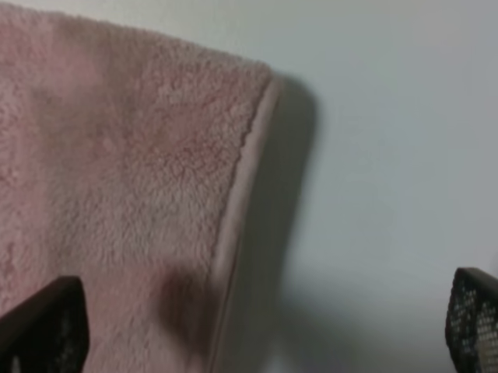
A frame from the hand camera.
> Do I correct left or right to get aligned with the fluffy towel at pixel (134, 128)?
left
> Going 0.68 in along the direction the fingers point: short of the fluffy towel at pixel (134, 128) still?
yes
